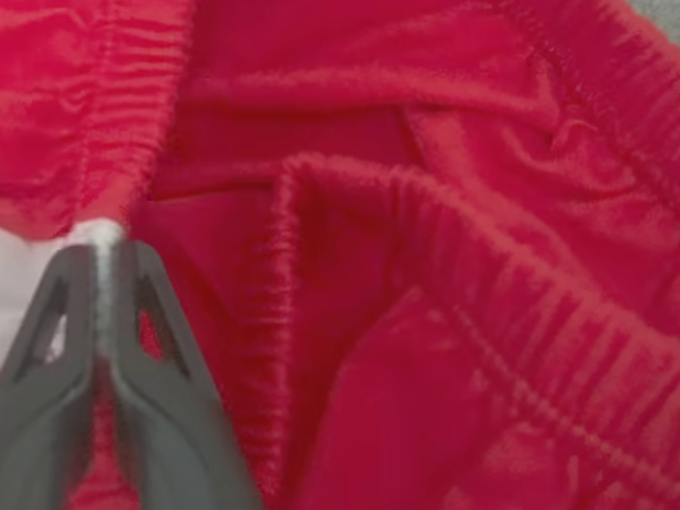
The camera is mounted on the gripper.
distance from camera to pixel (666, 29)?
Seen from the camera, pixel (666, 29) lies at a depth of 15.8cm.

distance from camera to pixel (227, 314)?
Seen from the camera, pixel (227, 314) lies at a depth of 12.3cm.

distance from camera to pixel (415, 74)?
Seen from the camera, pixel (415, 74) lies at a depth of 14.3cm.

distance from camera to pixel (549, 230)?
Seen from the camera, pixel (549, 230) lies at a depth of 13.9cm.

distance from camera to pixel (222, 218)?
Seen from the camera, pixel (222, 218) lies at a depth of 12.7cm.

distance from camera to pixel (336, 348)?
Seen from the camera, pixel (336, 348) lies at a depth of 12.5cm.

